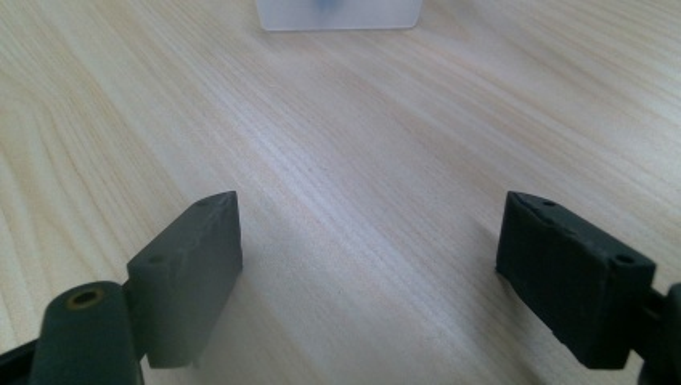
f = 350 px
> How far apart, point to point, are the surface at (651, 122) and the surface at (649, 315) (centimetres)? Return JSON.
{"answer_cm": 10.9}
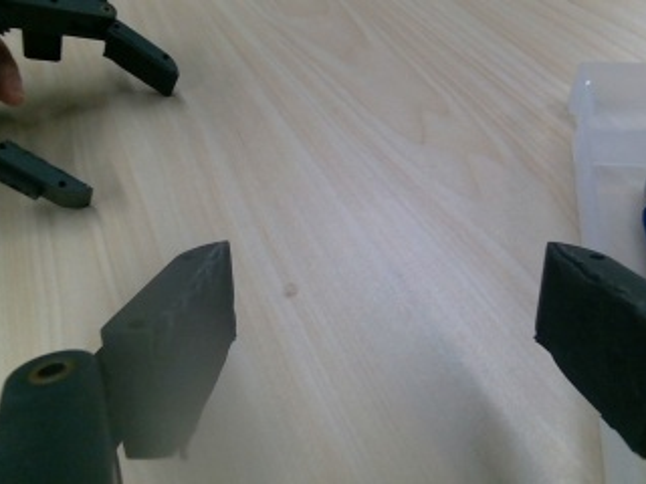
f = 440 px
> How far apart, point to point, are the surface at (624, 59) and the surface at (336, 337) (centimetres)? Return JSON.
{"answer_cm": 20.2}
